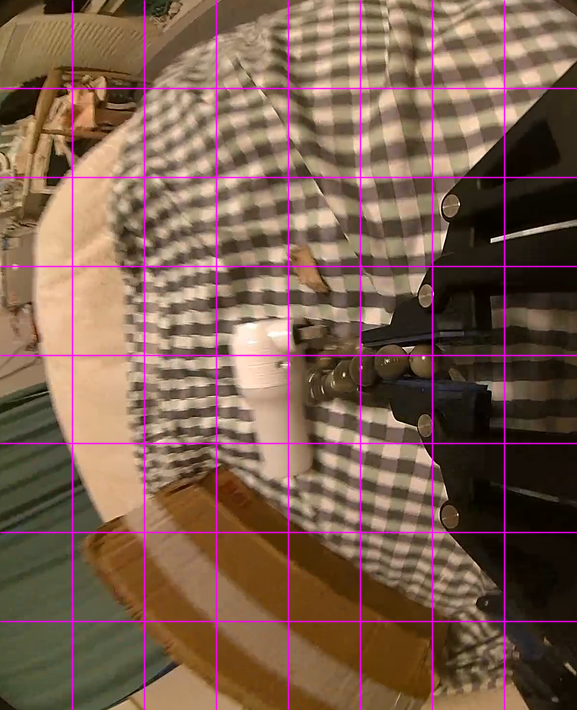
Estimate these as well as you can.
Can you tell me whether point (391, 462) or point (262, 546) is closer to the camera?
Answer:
point (391, 462)
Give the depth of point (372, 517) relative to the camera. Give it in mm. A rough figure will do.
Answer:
168 mm
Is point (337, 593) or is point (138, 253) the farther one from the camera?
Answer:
point (138, 253)
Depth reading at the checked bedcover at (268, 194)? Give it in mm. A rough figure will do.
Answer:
156 mm
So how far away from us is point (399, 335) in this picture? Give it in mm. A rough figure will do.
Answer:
91 mm
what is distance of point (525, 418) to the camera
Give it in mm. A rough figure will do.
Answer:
105 mm
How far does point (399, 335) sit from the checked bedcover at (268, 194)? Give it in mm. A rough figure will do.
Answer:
119 mm
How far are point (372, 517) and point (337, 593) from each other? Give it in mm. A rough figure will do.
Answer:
67 mm
